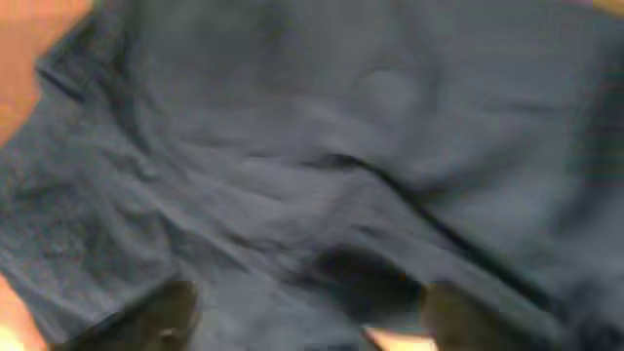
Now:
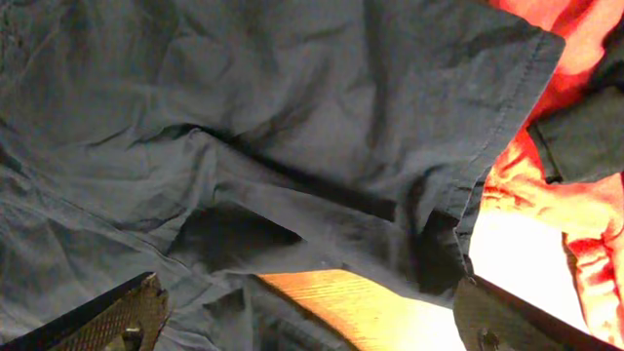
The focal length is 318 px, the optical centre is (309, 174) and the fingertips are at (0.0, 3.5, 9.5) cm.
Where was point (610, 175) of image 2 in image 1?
out of view
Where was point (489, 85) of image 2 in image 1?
out of view
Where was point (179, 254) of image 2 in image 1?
[297, 288]
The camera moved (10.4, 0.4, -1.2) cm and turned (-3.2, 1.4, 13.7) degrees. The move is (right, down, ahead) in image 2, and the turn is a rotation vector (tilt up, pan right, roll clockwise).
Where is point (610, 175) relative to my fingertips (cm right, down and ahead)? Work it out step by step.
In image 1: out of view, so can't triangulate
Depth ≈ 18.0 cm
Right of the camera ≈ 17.3 cm
Down from the camera ≈ 0.0 cm
Offset = (right, down, depth) - fingertips = (17.3, 0.0, 18.0) - (0.0, 3.5, 9.5) = (17.3, -3.5, 8.5) cm
Between the fingers? no
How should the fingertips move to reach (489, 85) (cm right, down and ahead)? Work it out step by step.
In image 1: out of view, so can't triangulate
Depth ≈ 19.2 cm
Right of the camera ≈ 11.1 cm
Down from the camera ≈ -5.5 cm
Offset = (right, down, depth) - fingertips = (11.1, -5.5, 19.2) - (0.0, 3.5, 9.5) = (11.1, -9.0, 9.7) cm
Between the fingers? no
